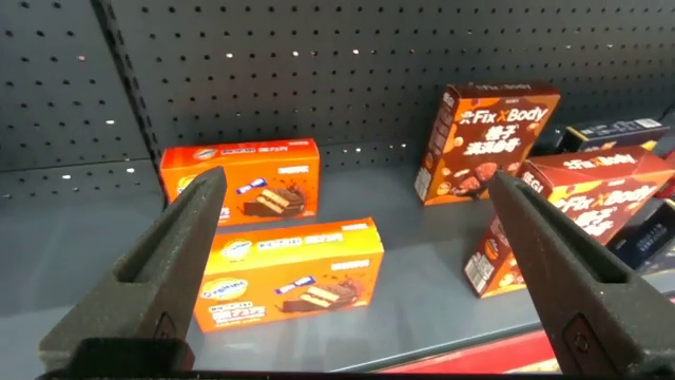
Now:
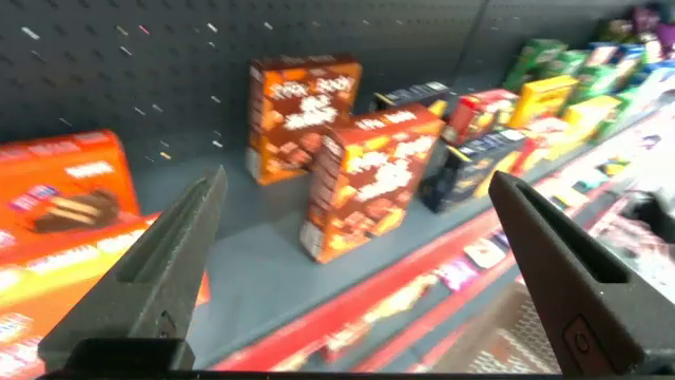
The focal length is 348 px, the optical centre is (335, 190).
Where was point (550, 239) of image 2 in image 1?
on the gripper
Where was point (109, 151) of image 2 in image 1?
[310, 157]
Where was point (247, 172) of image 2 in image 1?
[414, 191]
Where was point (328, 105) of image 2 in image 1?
[512, 134]
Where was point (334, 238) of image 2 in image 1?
[506, 275]
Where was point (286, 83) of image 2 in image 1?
[478, 111]
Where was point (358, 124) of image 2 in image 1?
[567, 164]
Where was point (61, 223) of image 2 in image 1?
[260, 208]
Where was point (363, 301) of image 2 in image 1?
[524, 353]
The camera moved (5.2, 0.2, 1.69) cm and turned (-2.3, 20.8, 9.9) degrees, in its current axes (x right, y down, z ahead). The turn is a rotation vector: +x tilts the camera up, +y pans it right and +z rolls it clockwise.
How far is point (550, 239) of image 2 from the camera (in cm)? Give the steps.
In image 1: it moves with the camera, so can't triangulate
Depth by eye ≈ 8.8 cm
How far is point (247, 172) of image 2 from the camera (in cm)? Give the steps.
In image 1: (414, 191)
Lens distortion: small
Without the rotation = (414, 191) rotated by (2.3, -20.8, -9.9) degrees = (284, 175)
Parallax in x = 284 - 247 = 37 px
Pixels from centre = 284 - 335 = -51 px
Depth = (focal length · move right - pixels from centre · move ahead) / parallax = (348 · 5.2 - (-51) · 1.69) / 37 = (1809.6 - (-86.19)) / 37 = 1895.79 / 37 = 51.2 cm
